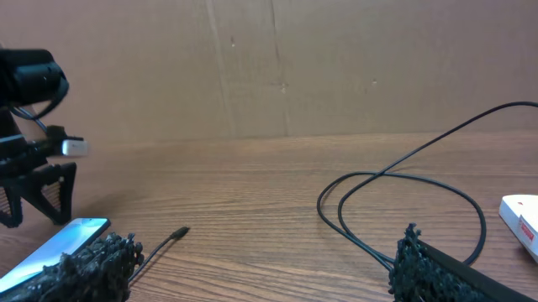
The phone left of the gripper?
yes
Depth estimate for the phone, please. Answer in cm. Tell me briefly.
Estimated at 42.2 centimetres.
